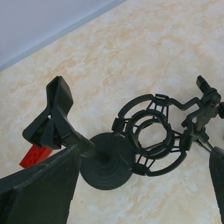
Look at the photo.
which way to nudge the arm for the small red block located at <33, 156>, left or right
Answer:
Left
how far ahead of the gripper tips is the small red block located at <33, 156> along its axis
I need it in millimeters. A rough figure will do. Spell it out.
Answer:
One hundred forty-eight millimetres
